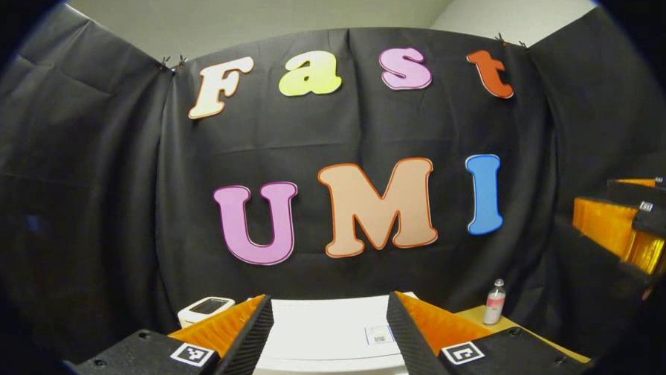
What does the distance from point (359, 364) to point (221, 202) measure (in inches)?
24.03

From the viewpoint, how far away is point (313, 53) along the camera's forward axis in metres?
0.772

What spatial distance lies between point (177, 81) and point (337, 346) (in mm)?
1195

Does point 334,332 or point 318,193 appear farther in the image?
point 318,193

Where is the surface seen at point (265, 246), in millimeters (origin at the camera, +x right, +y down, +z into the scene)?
(-191, 191, 637)

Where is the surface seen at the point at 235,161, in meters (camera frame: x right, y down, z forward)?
(-0.301, -0.094, 0.690)

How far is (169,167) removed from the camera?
0.704m

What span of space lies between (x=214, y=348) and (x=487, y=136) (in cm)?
85.8

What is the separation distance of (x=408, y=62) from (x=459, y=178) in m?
0.503

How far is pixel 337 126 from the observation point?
693mm

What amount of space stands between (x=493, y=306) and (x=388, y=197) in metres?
0.494

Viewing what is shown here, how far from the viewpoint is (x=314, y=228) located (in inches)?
25.09

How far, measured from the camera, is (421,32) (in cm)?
75.3

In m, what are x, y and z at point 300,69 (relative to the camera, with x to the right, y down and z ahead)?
(-0.115, -0.488, 0.763)

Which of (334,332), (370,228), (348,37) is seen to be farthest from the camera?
(348,37)

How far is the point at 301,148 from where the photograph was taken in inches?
26.83

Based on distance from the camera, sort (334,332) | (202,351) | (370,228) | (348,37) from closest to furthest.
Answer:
(202,351), (334,332), (370,228), (348,37)

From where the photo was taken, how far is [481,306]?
0.604 meters

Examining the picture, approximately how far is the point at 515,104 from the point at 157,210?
1408mm

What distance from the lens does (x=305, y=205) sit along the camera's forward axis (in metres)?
0.649

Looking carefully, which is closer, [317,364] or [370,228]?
[317,364]

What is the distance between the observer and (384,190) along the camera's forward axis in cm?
63.8
